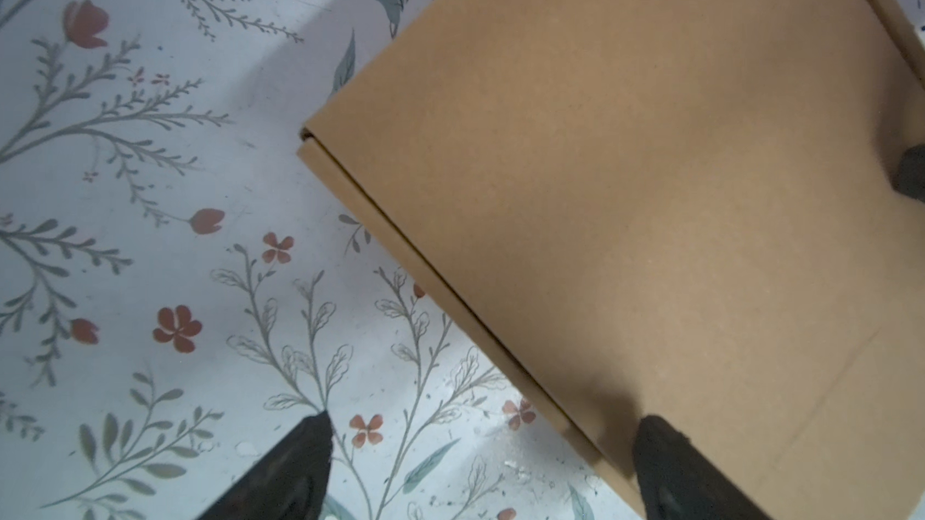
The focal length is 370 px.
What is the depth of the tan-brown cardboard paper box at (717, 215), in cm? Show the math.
True size ≈ 15.4 cm
Edge pixels: (527, 397), (912, 31)
Size in the image = √((912 − 527)² + (397 − 31)²) = 531 px
Depth = focal length × true size / size in the image = 370 × 15.4 / 531 = 10.7 cm
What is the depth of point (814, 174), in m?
0.111
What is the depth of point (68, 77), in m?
0.126
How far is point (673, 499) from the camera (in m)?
0.079
